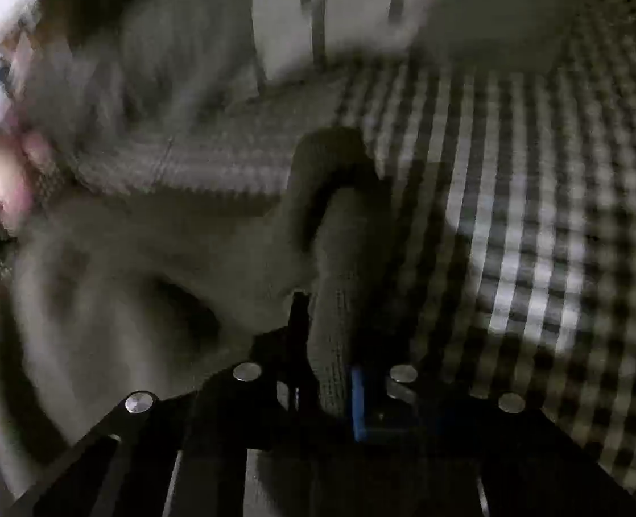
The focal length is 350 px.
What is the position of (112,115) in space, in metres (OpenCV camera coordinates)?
(-0.291, -0.191, 0.396)

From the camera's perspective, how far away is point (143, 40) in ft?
1.057

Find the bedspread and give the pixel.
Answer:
(611, 223)

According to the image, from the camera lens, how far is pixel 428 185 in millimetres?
188

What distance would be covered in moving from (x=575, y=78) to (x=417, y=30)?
11.6 cm

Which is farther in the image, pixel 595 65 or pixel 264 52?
pixel 264 52

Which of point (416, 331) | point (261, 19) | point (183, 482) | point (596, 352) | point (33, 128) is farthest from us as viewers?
point (33, 128)

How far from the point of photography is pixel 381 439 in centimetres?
7.2

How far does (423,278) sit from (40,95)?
2.989 feet

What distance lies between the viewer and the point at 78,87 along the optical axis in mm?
440

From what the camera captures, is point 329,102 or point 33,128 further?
point 33,128

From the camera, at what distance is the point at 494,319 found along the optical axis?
0.476 feet

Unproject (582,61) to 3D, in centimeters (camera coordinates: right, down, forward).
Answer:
(17.6, -12.4, 15.3)

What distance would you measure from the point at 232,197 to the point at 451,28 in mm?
210

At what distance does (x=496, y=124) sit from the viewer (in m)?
0.179

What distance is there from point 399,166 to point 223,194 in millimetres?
150

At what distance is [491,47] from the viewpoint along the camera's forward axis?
0.603 feet

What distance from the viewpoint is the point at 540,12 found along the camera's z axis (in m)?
0.154
